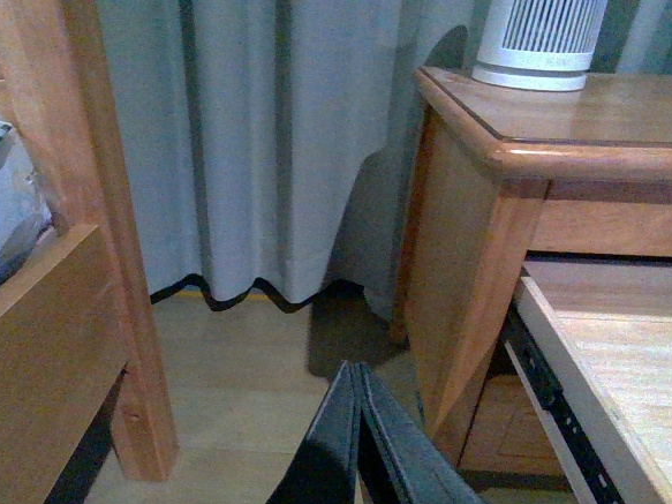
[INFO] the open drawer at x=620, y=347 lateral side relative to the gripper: right
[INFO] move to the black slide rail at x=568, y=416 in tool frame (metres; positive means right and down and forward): (0.159, 0.152, 0.134)
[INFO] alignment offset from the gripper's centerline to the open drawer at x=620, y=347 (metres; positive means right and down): (0.230, 0.148)
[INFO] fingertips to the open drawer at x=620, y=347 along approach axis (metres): 0.200
